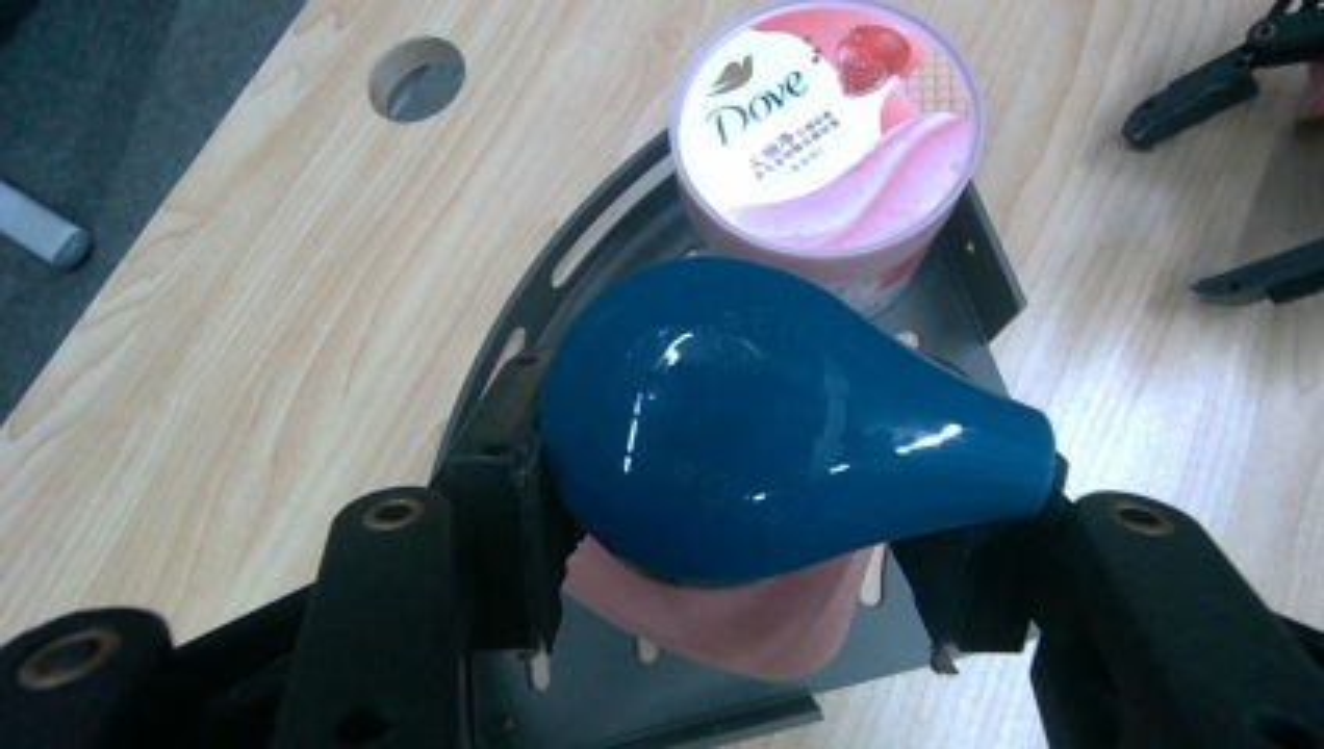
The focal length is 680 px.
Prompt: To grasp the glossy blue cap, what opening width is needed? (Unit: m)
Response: 0.048 m

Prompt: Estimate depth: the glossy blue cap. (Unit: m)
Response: 0.074 m

